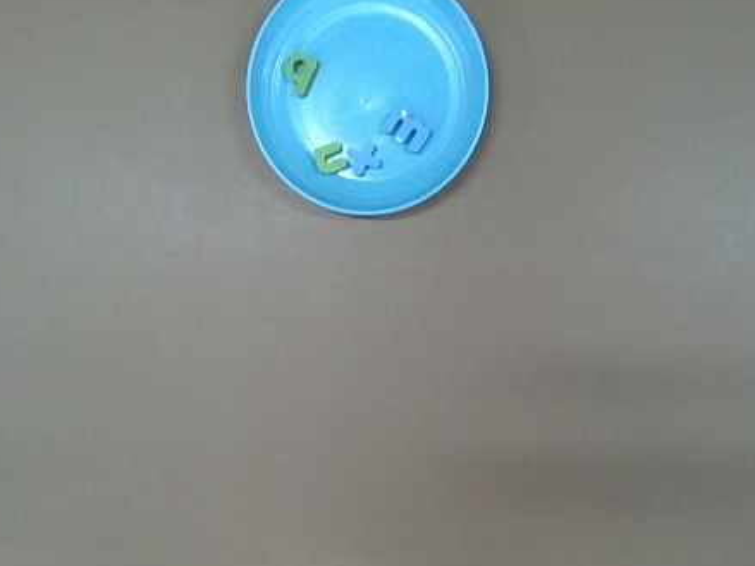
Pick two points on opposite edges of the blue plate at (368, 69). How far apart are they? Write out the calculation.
Physical size: about 20.0 cm
Edge pixels: (280, 175), (455, 0)
Apparent size = sqrt((455 - 280)^2 + (175 - 0)^2) = 247 px
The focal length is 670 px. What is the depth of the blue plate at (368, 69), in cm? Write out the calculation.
Distance from the camera = focal length * physical size / apparent size = 670 * 20.0 / 247 = 54.3 cm
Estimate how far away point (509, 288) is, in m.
0.591
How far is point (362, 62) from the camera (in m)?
0.562
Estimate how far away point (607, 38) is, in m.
0.557
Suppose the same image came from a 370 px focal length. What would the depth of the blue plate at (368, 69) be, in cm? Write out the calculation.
Distance from the camera = focal length * physical size / apparent size = 370 * 20.0 / 247 = 30.0 cm
